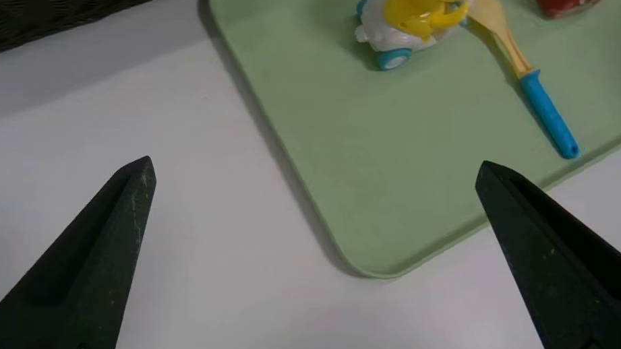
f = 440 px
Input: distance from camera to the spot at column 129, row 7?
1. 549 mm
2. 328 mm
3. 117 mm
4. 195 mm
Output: 2.
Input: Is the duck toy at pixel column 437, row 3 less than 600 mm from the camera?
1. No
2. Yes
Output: 2.
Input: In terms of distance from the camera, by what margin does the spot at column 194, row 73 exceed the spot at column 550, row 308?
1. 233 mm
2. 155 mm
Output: 1.
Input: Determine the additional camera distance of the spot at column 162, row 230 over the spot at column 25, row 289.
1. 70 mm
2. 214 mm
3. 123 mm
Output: 2.
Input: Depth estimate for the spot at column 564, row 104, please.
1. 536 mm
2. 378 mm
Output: 2.
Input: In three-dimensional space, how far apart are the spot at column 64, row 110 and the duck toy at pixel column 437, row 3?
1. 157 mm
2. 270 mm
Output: 2.
